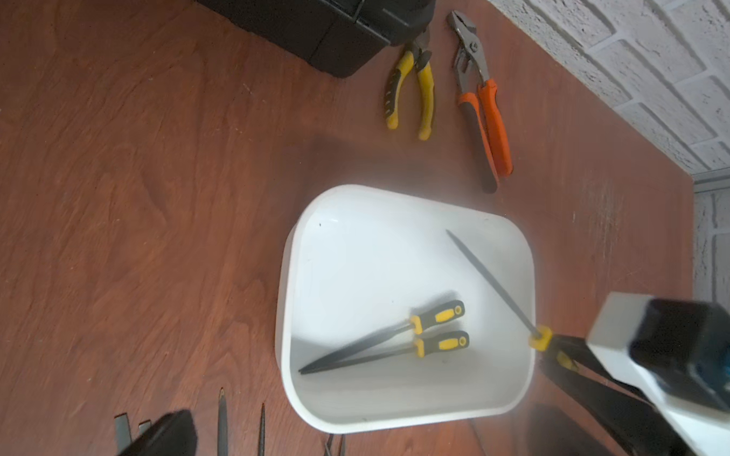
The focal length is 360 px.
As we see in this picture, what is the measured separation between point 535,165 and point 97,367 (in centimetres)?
49.7

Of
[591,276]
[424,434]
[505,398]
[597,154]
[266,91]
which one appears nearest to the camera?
[266,91]

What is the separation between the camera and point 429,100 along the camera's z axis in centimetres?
38.5

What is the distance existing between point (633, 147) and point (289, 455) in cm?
67.1

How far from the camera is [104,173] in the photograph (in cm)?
25.6

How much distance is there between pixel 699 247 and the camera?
70.3 centimetres

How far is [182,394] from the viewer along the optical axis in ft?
0.87

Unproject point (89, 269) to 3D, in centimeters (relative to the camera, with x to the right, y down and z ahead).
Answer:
(-18.7, 2.6, 24.7)

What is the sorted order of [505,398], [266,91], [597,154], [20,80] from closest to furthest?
1. [20,80]
2. [266,91]
3. [505,398]
4. [597,154]

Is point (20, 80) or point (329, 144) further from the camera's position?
point (329, 144)

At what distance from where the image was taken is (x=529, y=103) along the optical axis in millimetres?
488

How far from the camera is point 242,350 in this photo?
0.944ft

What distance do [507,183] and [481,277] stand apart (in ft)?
0.43

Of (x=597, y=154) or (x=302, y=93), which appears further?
(x=597, y=154)

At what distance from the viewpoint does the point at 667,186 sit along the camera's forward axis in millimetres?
656

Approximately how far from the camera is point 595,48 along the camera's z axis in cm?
52.3

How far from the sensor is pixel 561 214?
49.4 centimetres

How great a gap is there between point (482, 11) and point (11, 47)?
1.552ft

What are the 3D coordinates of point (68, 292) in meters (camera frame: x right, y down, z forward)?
(-0.196, 0.040, 0.241)

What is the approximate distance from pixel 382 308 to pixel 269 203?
13.8cm

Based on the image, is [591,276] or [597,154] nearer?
[591,276]

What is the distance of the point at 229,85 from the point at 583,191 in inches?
19.29

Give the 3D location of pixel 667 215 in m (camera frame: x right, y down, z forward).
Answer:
(0.539, -0.022, 0.646)
